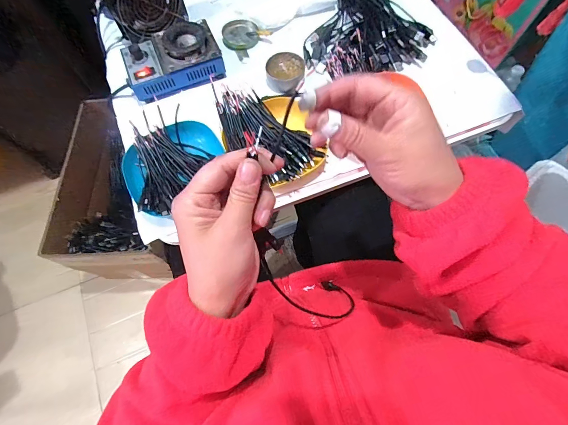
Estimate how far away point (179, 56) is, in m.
0.491
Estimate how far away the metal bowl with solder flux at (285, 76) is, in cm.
52.2
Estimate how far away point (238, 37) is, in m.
0.572
